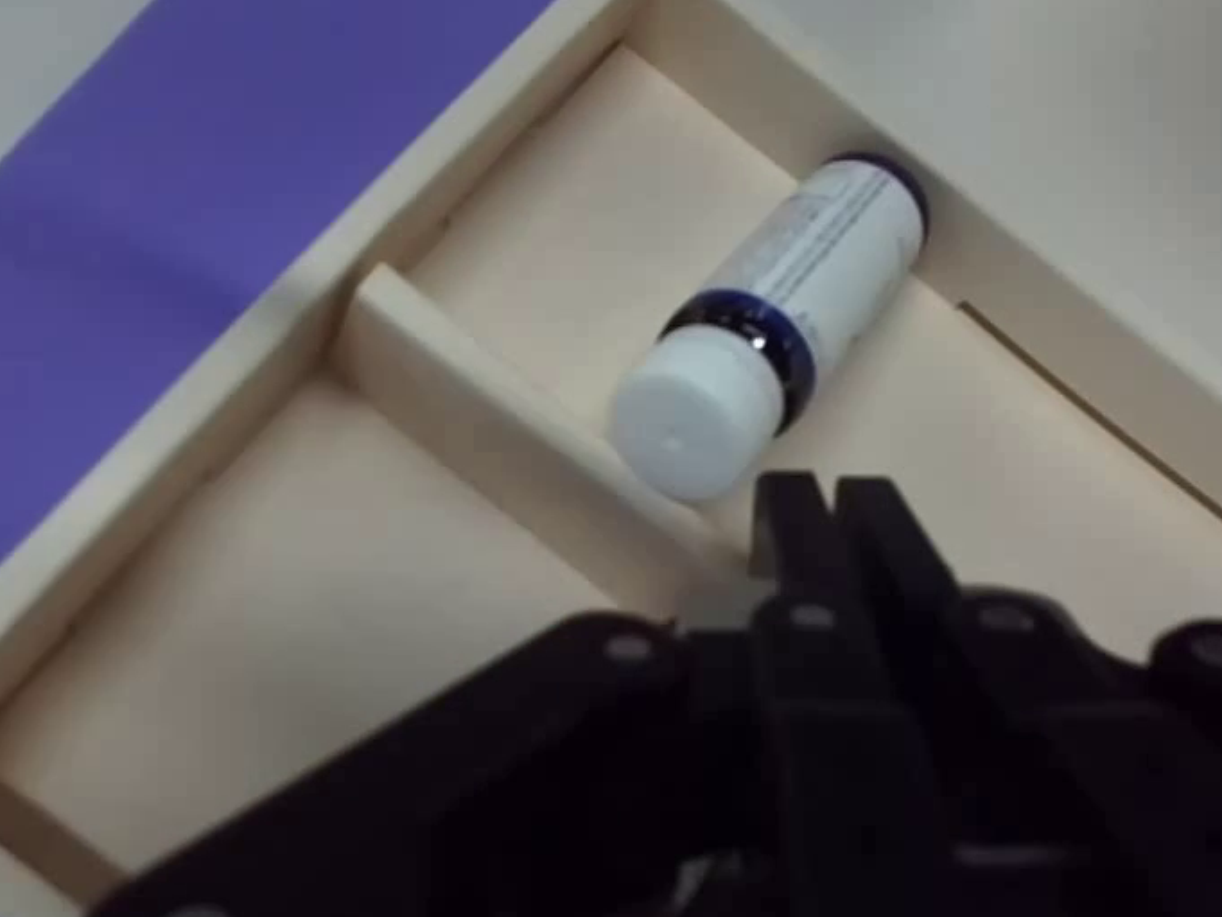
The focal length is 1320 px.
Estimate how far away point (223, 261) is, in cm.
21.0
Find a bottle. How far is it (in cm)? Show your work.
Pixel: (783, 307)
Edge pixels: (716, 273), (827, 374)
Size in pixels = √((827 − 716)² + (374 − 273)²) = 150 px
Real size ≈ 2.2 cm
Distance = focal length × real size / size in pixels = 1320 × 2.2 / 150 = 19.4 cm
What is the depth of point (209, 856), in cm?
9.2
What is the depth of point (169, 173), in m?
0.213
